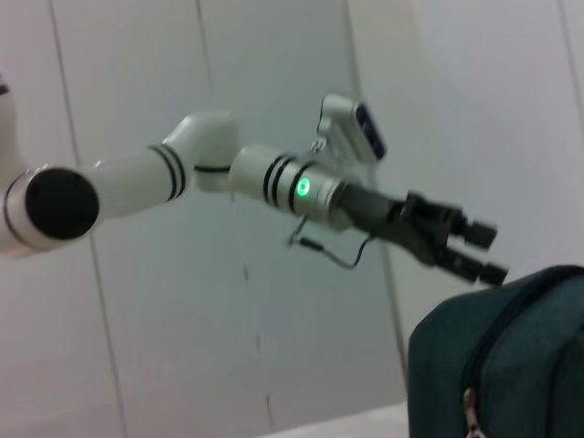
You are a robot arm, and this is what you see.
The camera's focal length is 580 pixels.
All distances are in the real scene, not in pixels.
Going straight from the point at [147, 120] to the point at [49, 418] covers 0.81 meters.
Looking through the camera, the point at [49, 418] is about 1.51 meters away.
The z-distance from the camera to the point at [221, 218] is 1.51 meters.
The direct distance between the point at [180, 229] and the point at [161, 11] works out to 0.57 meters.
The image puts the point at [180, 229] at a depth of 1.51 meters.
